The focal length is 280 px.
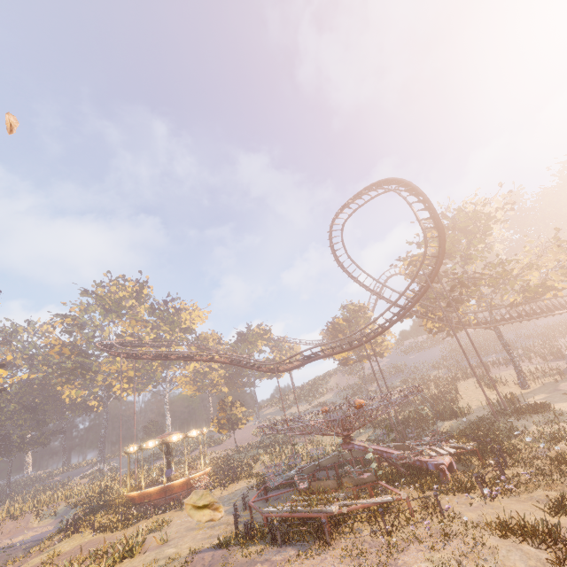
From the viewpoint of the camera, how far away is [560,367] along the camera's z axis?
29594mm

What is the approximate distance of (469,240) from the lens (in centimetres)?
3077

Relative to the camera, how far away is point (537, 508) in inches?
340

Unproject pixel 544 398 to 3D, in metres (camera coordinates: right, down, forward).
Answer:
(21.56, 9.48, 23.42)

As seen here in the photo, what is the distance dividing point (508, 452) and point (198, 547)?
1543 centimetres

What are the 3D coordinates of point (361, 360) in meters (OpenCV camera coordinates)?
(13.03, 12.74, 47.12)

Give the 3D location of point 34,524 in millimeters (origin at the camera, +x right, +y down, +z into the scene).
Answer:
(-26954, 26186, 30750)

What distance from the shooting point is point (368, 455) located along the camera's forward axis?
1323 cm

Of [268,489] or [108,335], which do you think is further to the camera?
[108,335]

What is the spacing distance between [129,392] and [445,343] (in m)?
74.2

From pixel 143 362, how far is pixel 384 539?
57487 mm

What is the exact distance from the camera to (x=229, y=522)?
15.4 metres

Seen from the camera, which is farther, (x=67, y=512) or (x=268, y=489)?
(x=67, y=512)

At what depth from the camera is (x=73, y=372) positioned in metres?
53.9

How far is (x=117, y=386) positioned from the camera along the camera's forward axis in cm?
6041

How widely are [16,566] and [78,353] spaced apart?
41271 mm

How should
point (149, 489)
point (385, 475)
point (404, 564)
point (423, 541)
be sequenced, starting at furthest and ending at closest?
point (149, 489)
point (385, 475)
point (423, 541)
point (404, 564)

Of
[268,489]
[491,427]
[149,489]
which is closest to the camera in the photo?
[491,427]

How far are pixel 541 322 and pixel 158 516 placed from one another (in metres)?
72.4

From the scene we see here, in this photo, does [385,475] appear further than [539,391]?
No

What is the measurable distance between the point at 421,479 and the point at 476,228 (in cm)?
2756

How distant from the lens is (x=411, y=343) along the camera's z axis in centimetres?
7962

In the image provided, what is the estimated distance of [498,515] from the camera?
26.6 ft
